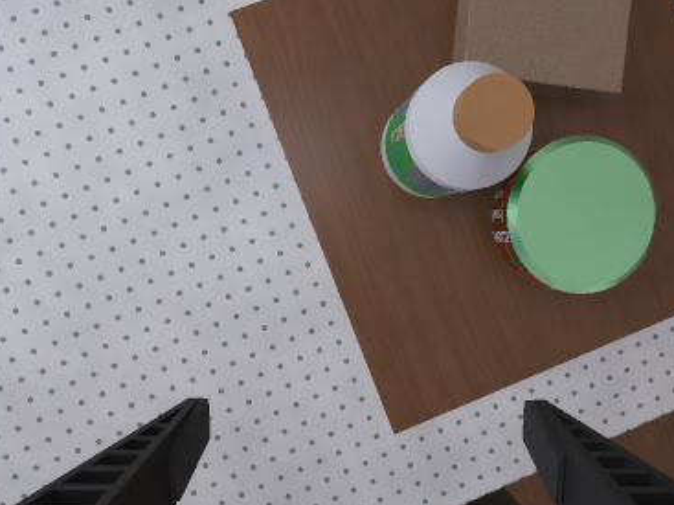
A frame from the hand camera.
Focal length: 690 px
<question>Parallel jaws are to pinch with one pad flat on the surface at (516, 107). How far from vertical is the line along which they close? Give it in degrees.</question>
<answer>0</answer>
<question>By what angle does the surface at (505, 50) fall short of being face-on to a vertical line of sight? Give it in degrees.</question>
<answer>0</answer>
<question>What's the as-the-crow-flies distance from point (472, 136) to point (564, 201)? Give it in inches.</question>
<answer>4.5</answer>
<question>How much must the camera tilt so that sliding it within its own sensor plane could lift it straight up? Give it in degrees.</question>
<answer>85</answer>
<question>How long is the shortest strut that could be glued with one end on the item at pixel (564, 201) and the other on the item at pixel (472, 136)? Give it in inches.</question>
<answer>0.6</answer>
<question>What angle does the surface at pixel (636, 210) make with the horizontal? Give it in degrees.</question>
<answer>0</answer>
